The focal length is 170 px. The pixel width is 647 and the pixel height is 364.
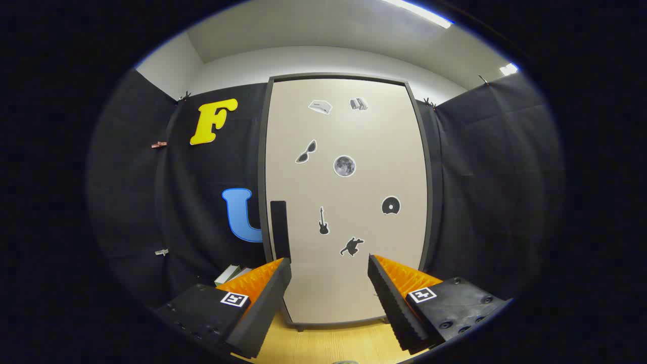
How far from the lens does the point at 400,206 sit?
0.308 metres

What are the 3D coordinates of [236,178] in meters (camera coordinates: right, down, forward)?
(-0.445, -0.058, 0.736)

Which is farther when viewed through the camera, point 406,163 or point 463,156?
point 463,156

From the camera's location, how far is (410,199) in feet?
1.018

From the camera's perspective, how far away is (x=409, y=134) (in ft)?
1.028

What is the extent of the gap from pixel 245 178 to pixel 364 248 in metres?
0.673

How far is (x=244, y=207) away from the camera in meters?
0.730

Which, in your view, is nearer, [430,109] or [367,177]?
[367,177]

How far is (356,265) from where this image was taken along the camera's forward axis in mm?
300

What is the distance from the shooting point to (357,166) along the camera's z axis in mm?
305

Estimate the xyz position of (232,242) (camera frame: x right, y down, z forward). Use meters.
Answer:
(-0.479, 0.313, 0.703)

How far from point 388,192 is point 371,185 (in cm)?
4.0

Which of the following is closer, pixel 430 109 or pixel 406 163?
pixel 406 163

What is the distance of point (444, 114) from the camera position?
0.826 metres

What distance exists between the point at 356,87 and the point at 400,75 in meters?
1.365

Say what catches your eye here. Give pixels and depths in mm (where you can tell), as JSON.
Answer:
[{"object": "black vertical handle", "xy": [279, 230], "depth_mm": 290}, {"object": "light wooden tabletop", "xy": [333, 344]}]

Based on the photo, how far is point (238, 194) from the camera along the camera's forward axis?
72.9 centimetres

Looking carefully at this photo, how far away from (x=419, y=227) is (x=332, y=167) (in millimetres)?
237
